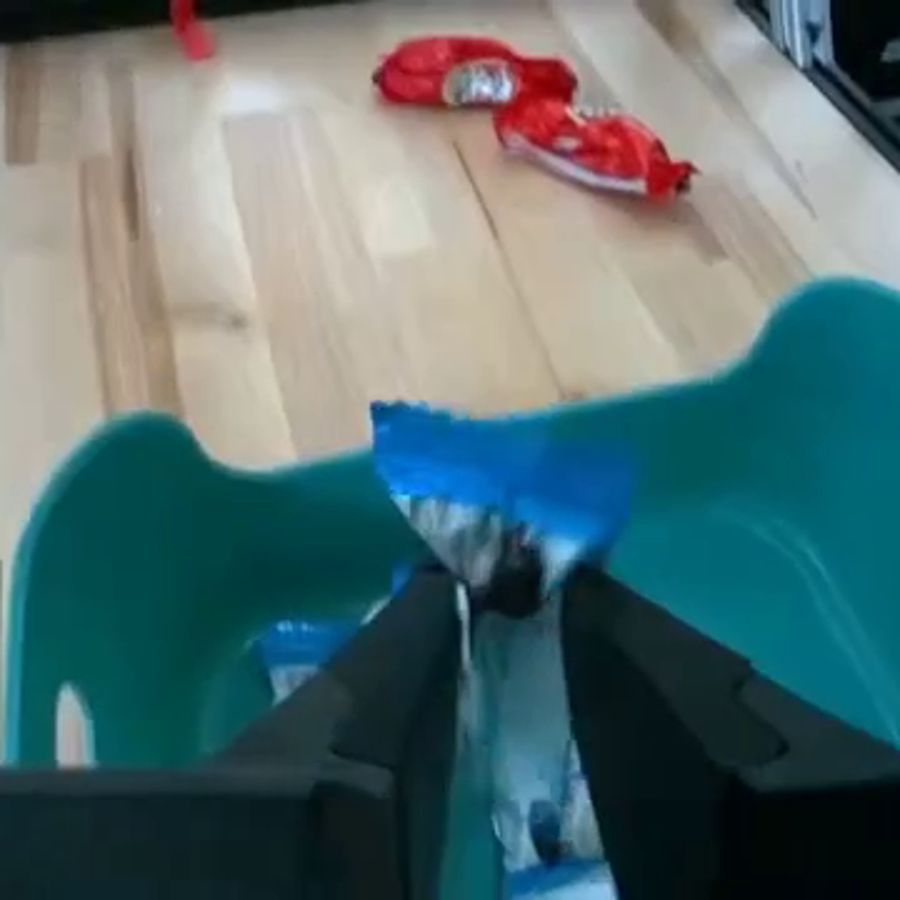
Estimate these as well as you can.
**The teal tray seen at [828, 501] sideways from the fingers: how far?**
Right 94 mm.

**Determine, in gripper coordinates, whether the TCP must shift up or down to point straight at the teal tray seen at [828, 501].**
Down.

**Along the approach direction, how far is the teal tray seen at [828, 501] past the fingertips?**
103 mm.

